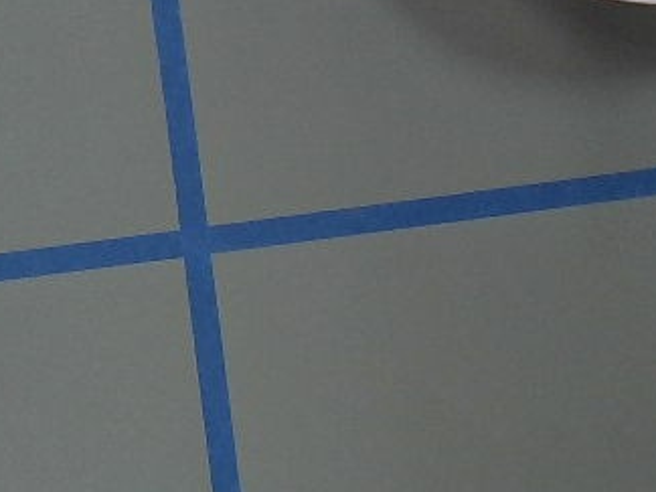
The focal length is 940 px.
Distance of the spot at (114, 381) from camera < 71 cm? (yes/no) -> yes
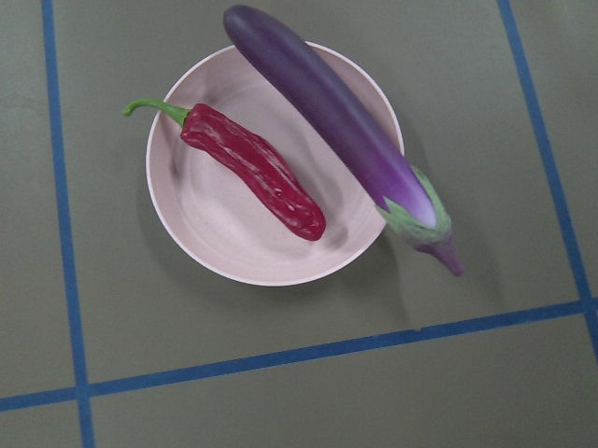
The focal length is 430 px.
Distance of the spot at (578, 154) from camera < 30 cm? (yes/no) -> no
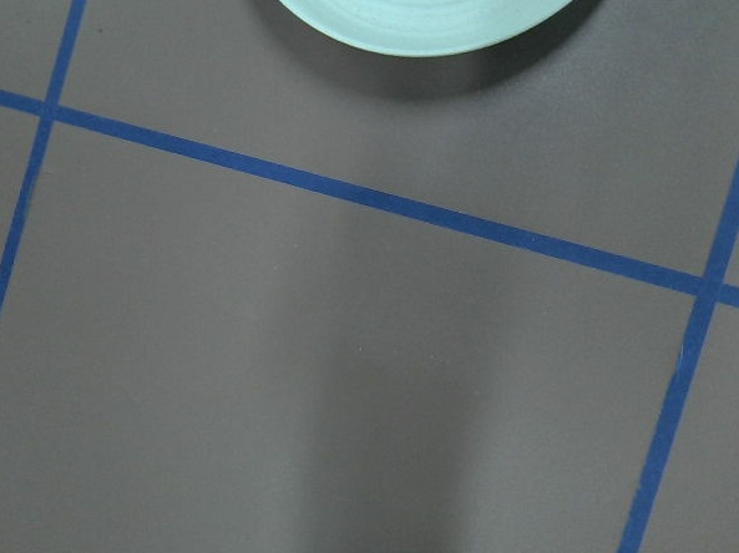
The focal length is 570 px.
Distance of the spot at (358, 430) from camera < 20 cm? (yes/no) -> no
